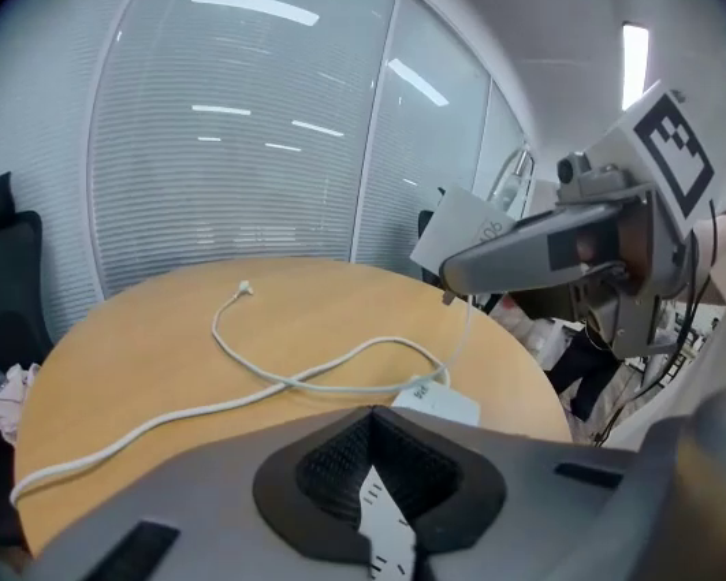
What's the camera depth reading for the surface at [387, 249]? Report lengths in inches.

45.4 inches.

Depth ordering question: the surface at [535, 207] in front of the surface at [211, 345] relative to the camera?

No.

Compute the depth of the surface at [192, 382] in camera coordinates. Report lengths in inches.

7.5 inches.

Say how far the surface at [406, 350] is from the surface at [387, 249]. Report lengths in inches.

35.6 inches.

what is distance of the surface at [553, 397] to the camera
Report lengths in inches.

8.9 inches.

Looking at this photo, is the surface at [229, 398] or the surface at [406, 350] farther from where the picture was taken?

The surface at [406, 350].

